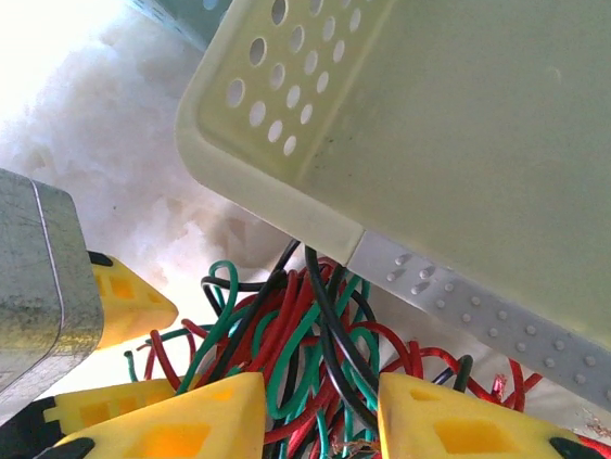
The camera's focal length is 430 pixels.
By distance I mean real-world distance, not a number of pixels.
Q1. Any idea how far the spot at (517, 215) is from the spot at (75, 49)? A rough figure will do.
A1. roughly 0.25 m

Q2. i need the depth for the spot at (445, 17)
A rough figure will do.
A2. roughly 0.19 m

Q3. How far is the spot at (581, 105) from where the picture was taken? A rough figure will do.
A3. roughly 0.17 m

Q4. Please estimate how far the spot at (457, 21) lies from the spot at (136, 371). A rough figure will do.
A4. roughly 0.22 m

Q5. what depth is the spot at (606, 305) at
A rough figure will do.
A5. roughly 0.15 m

Q6. For my depth test, please say which of the spot at (75, 49) and the spot at (457, 21) is the farther object.
A6. the spot at (75, 49)

Q7. what depth is the spot at (517, 215) at
A rough figure will do.
A7. roughly 0.17 m

